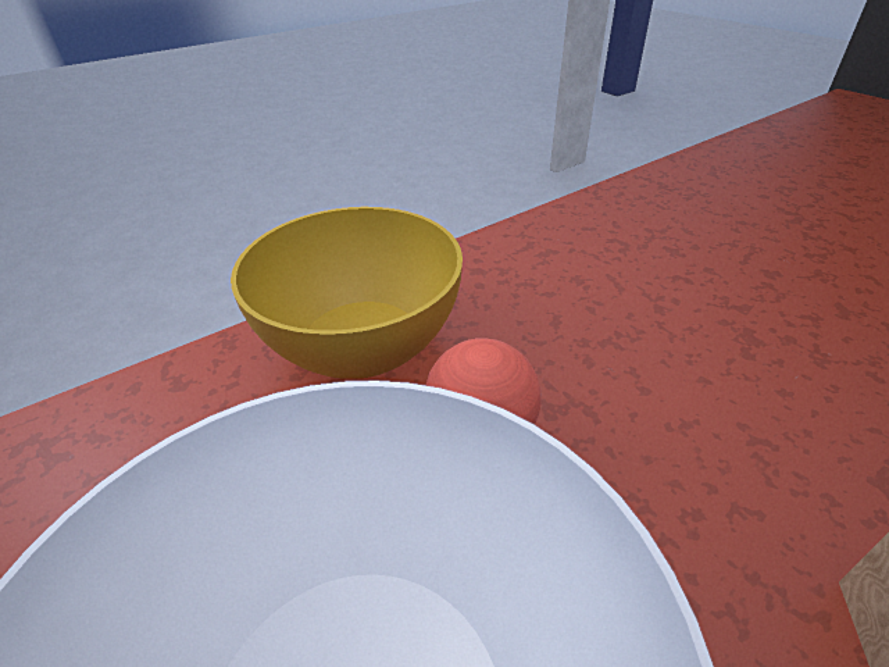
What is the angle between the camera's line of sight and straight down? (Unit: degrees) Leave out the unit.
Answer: 49
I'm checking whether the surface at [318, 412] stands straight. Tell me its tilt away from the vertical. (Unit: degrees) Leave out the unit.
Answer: 14
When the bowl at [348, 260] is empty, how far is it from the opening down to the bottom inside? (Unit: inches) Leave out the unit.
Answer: 2.6
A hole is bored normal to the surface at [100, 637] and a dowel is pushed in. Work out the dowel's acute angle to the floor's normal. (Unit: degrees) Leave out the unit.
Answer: 54
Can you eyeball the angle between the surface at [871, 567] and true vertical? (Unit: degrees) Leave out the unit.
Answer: 0
